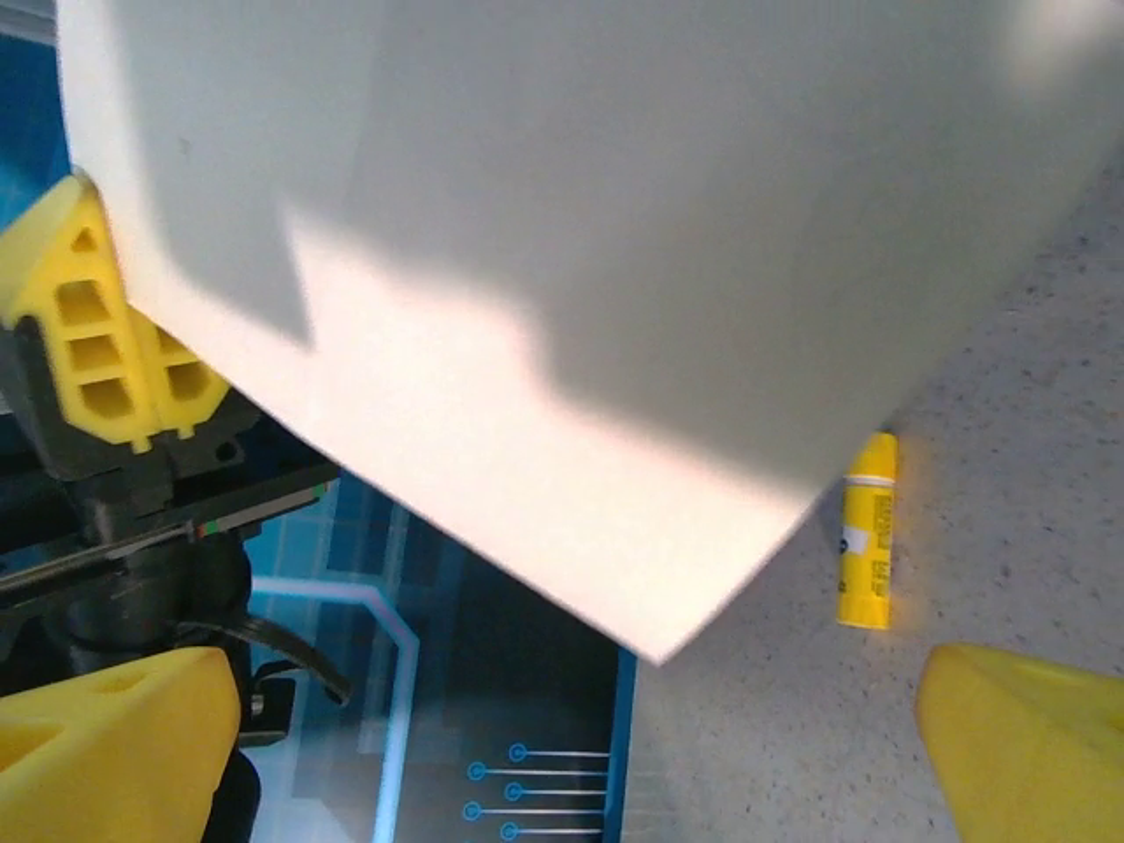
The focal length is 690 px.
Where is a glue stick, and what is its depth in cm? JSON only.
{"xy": [868, 496], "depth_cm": 35.3}
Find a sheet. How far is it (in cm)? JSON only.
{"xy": [594, 273], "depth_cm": 10.1}
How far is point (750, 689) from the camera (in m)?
0.462
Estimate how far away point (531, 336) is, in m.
0.111
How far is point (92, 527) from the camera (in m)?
0.172
